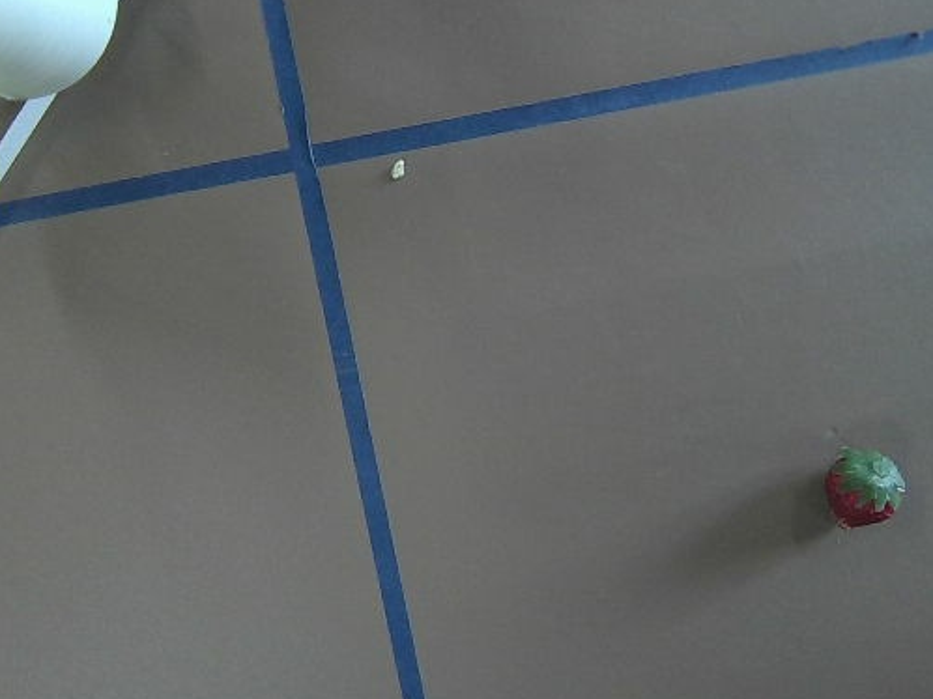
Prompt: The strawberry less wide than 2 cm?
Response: No.

